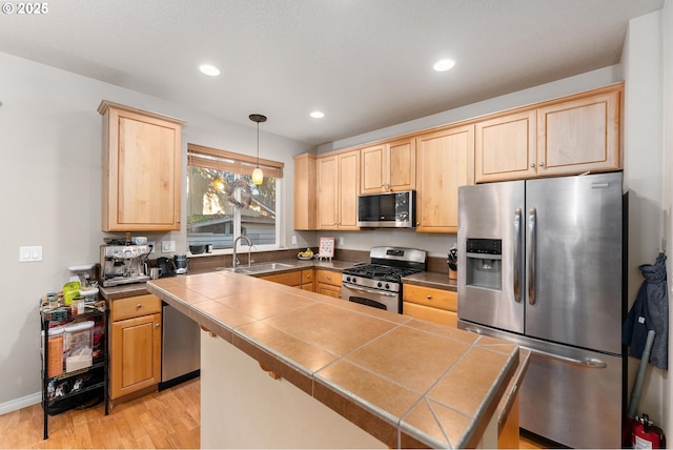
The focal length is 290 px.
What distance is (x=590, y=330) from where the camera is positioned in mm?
1765

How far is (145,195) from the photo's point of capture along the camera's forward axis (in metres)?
2.53

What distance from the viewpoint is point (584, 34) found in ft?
6.10

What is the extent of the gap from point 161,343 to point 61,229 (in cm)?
124

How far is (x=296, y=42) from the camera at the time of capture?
6.43 feet

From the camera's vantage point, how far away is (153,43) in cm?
198

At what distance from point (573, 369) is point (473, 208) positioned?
120cm

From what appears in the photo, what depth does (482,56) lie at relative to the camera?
210 cm

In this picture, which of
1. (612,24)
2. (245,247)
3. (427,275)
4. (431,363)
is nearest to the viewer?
(431,363)

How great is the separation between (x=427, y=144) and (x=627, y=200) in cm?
159

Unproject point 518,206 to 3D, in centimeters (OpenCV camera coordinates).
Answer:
(128, -13, 200)

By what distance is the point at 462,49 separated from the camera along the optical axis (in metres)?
2.03

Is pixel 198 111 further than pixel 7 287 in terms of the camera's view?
Yes

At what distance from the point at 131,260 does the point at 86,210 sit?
569mm

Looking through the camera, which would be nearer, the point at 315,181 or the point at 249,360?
the point at 249,360

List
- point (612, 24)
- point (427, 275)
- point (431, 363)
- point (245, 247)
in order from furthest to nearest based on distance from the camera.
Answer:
point (245, 247), point (427, 275), point (612, 24), point (431, 363)

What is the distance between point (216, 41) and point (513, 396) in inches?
97.1

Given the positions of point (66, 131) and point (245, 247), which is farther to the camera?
point (245, 247)

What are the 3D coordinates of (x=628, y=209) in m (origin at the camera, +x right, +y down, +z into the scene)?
(1.87, -0.10, 1.83)

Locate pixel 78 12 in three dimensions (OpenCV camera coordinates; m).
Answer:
(-1.53, -1.26, 1.69)

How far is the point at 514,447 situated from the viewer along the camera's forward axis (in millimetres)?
982

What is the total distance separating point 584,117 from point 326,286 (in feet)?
9.26

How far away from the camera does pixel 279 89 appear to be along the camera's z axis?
264cm
